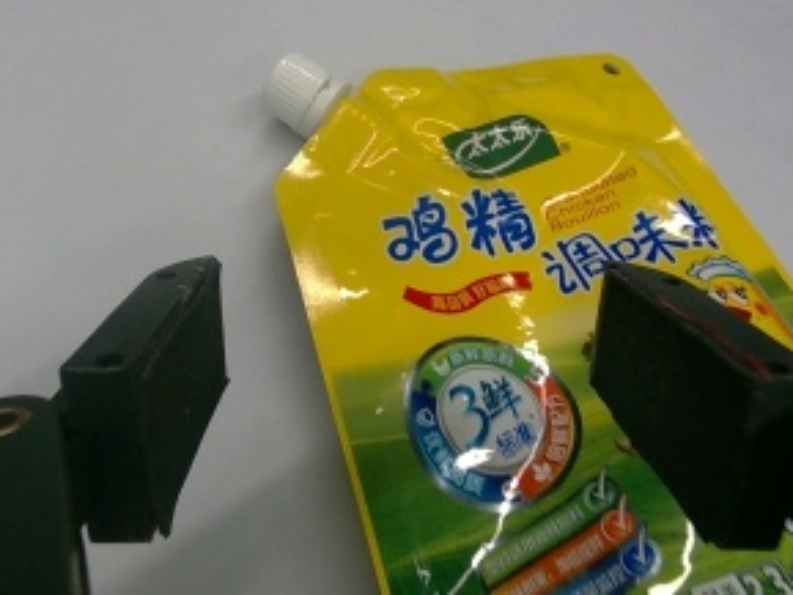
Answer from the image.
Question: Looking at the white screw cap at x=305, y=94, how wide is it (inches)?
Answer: 0.9

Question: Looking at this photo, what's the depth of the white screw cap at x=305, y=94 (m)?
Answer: 0.183

